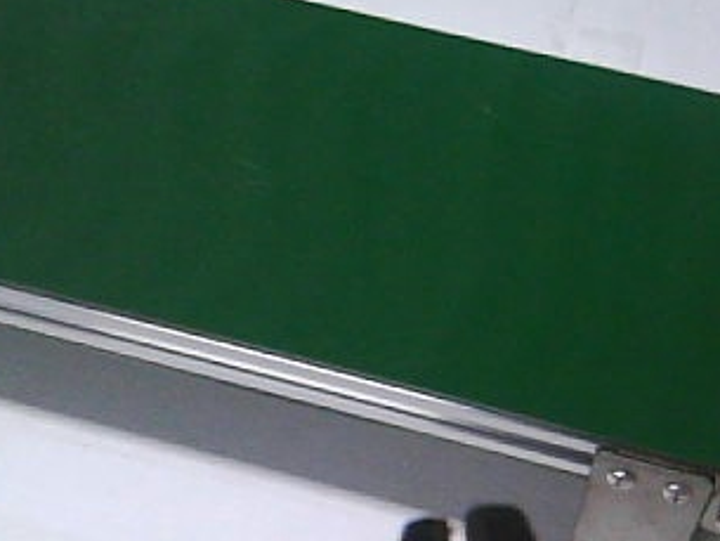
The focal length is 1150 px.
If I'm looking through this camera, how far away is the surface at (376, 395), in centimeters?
Looks like 33.4 cm.
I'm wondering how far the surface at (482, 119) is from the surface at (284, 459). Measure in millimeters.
135 mm
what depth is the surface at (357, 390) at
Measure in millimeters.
Depth: 335 mm.
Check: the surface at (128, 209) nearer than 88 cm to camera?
yes
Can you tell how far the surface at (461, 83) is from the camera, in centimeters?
I'd say 40.7 cm.
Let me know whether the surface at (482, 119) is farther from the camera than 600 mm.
no
